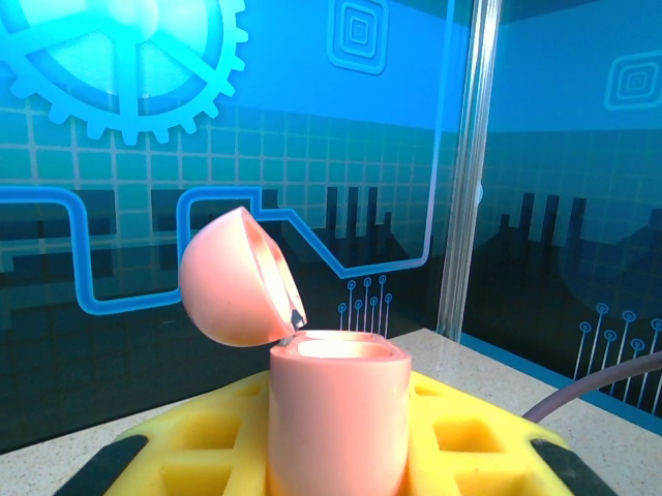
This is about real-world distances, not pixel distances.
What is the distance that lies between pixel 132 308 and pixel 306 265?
0.26 metres

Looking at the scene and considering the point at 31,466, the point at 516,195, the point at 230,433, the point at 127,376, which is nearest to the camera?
the point at 230,433

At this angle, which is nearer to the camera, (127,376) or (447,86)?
(127,376)

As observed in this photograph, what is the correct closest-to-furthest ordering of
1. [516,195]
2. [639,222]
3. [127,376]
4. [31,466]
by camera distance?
[31,466]
[127,376]
[639,222]
[516,195]

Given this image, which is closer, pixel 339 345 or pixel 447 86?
pixel 339 345

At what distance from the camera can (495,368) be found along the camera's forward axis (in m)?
0.69

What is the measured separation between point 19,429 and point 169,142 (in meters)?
0.37

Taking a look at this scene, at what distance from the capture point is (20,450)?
44.9 centimetres

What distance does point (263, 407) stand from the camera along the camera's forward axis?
7.0 cm

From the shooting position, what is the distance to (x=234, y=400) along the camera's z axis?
0.07 meters

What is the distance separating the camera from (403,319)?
31.77 inches

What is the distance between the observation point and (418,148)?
29.04 inches

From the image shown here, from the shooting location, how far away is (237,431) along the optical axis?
68mm

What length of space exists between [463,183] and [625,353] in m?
0.39

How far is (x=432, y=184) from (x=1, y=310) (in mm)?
679

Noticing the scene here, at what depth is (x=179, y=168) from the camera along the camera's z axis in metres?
0.50

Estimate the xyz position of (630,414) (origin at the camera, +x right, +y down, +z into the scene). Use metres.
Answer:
(0.451, 0.252, 0.599)

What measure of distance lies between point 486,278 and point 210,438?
2.644 feet

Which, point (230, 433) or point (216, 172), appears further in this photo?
point (216, 172)

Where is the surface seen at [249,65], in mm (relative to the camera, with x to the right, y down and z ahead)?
(-108, -241, 531)

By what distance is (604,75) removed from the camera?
60.7cm

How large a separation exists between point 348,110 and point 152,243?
0.35 metres

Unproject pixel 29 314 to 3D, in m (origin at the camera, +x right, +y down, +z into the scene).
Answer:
(-0.332, 0.074, 0.438)
